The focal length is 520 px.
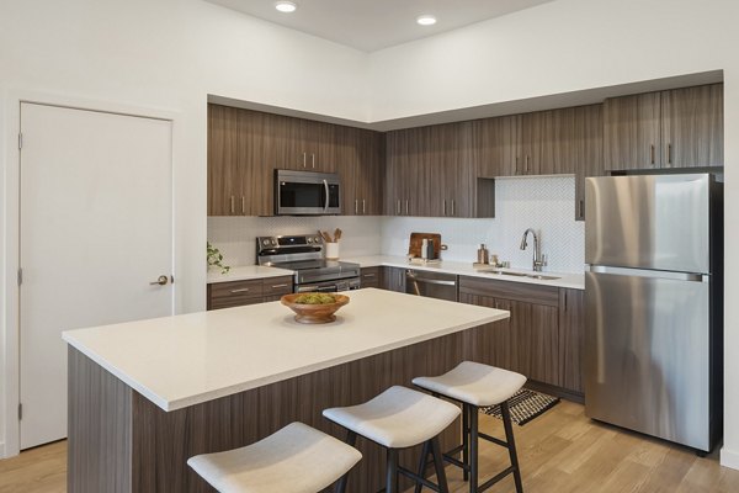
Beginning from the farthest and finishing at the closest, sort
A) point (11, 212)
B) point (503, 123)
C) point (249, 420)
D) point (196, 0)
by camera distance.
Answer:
point (503, 123), point (196, 0), point (11, 212), point (249, 420)

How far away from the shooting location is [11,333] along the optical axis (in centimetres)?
296

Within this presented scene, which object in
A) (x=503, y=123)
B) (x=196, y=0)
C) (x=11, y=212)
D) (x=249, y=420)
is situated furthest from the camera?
(x=503, y=123)

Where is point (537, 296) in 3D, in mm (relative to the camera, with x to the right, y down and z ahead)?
(1273, 378, 3947)

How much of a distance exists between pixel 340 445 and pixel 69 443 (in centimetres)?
133

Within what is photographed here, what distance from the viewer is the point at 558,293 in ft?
12.6

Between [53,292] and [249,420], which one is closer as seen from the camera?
[249,420]

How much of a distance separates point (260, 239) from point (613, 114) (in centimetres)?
301

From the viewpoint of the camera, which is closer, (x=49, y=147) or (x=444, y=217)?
(x=49, y=147)

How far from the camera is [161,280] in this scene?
354 cm

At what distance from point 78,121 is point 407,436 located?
273 centimetres

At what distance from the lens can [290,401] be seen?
2.19 metres

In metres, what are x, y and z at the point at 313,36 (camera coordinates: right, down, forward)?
(-0.48, -1.79, 4.44)

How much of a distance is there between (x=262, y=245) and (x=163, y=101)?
62.7 inches

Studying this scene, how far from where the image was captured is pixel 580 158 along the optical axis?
3.98m

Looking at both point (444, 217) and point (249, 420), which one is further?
point (444, 217)

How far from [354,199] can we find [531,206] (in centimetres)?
168

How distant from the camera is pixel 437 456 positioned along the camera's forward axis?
6.59ft

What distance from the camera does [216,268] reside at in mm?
4320

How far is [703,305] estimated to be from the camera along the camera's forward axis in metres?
2.98

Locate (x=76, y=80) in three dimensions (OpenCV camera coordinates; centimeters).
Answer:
(-176, -100, 314)

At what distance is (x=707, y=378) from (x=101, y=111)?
3951 mm

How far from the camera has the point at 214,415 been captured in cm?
197
